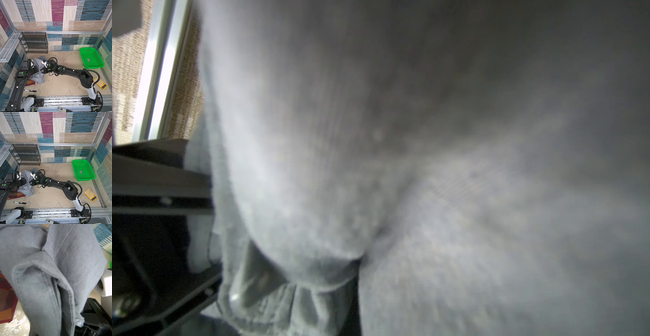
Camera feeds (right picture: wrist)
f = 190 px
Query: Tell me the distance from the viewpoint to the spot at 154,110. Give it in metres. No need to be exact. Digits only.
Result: 0.32
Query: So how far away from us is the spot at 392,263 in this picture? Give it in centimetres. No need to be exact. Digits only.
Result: 6
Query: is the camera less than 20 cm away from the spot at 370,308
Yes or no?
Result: yes
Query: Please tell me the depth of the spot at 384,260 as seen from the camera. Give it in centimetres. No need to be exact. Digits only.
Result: 7
